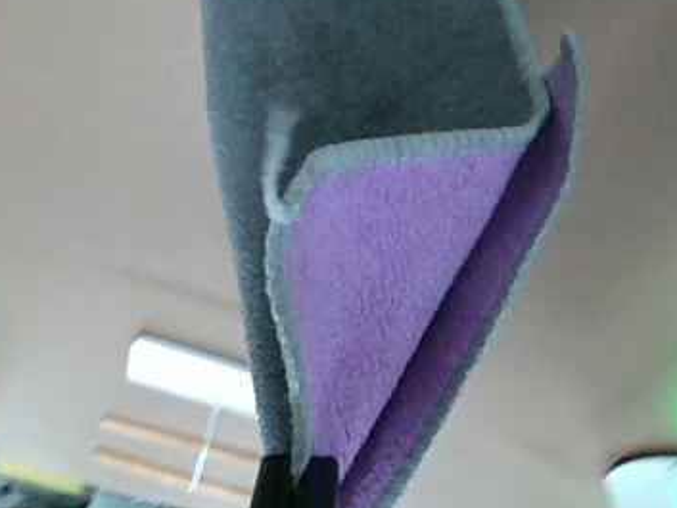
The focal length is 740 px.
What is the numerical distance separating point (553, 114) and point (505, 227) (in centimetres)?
3.9

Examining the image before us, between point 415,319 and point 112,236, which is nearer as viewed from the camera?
point 415,319

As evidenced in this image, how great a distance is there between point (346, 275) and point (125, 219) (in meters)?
0.571

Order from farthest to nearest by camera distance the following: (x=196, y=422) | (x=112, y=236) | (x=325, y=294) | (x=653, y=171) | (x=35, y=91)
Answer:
1. (x=196, y=422)
2. (x=112, y=236)
3. (x=35, y=91)
4. (x=653, y=171)
5. (x=325, y=294)

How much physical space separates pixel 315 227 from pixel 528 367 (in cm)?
65.1

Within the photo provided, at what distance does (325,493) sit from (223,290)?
62.9cm

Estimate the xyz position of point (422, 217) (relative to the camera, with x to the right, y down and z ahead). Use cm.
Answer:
(2.1, -0.9, 18.1)

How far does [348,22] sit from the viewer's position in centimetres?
24.1

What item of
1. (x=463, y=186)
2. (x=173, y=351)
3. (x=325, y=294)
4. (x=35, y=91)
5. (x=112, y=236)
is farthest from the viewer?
(x=173, y=351)

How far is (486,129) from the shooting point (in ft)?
0.675

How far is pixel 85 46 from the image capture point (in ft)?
1.782

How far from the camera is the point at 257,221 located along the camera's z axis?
0.566ft

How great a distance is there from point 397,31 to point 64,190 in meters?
0.513

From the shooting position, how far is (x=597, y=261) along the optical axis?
626 mm

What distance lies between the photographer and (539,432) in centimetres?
87.3

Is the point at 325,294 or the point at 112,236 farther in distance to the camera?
the point at 112,236

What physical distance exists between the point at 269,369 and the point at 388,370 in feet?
0.097

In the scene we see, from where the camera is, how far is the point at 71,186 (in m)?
0.676

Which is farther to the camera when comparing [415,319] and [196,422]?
[196,422]

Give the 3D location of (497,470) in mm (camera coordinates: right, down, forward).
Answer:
(209, 282, 978)

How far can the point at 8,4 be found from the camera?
1.727ft

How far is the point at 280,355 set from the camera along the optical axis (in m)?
0.159

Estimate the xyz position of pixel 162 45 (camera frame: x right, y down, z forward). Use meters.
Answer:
(-0.127, -0.151, 0.531)
